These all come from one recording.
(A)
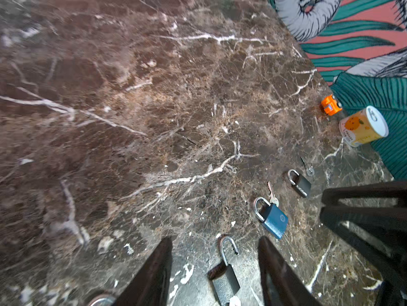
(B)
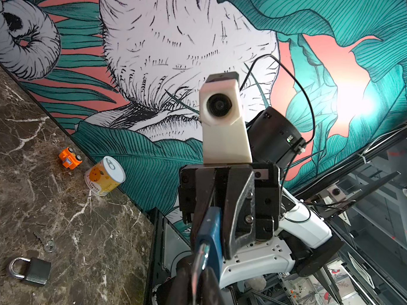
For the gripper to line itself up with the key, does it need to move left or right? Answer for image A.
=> Right
